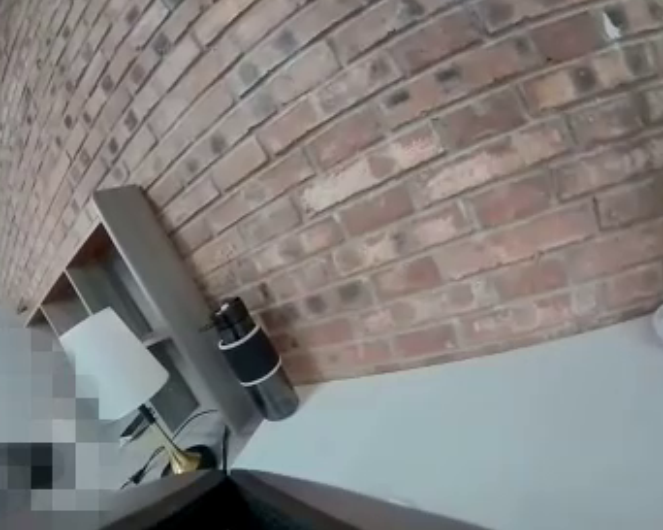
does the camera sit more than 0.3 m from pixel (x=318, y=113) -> yes
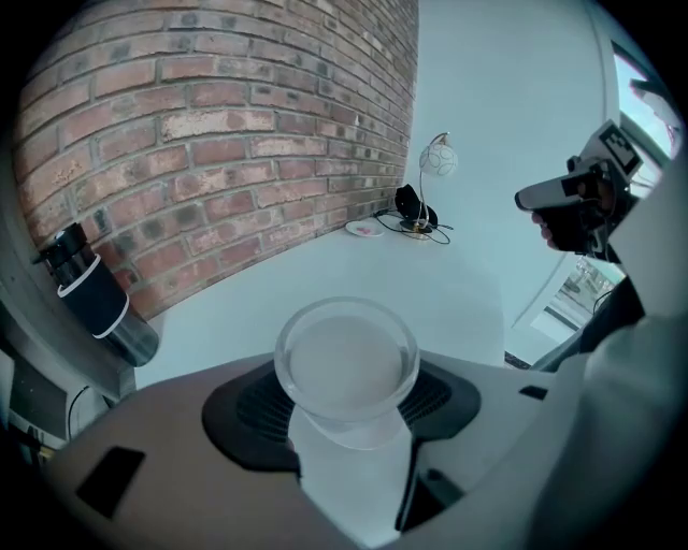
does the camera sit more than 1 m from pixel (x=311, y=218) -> no
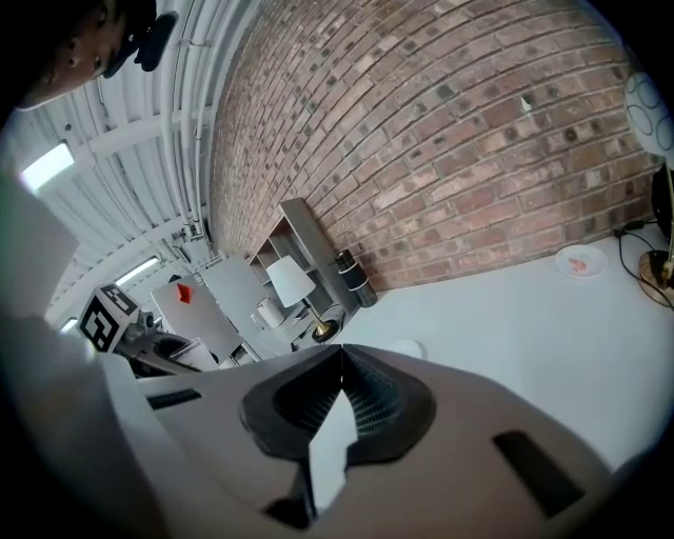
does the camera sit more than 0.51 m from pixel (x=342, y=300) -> yes
